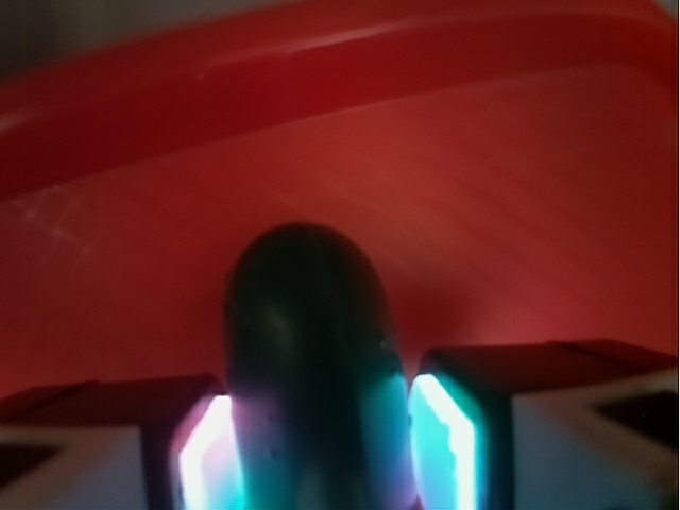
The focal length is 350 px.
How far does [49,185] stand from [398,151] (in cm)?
10.7

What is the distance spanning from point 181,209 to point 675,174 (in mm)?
172

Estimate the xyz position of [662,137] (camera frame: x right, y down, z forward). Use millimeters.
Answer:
(124, -45, 113)

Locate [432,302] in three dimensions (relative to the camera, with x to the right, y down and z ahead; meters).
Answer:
(0.035, 0.014, 0.112)

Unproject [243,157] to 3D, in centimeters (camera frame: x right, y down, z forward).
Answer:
(-2.4, -3.1, 10.6)

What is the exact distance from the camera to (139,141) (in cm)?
10.0

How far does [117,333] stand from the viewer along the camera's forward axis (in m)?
0.10

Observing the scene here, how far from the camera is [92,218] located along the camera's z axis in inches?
4.02

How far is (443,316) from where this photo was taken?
11.2 cm

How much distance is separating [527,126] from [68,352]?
16.4 centimetres

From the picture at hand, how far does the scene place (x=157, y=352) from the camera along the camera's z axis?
0.10m

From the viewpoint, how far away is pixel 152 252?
104 mm

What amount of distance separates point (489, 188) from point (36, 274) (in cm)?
14.5

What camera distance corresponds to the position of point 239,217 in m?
0.11

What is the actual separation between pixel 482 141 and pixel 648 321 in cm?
9.0

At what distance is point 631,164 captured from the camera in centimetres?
11.6

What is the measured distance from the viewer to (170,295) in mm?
105

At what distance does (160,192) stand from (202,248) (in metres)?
0.02
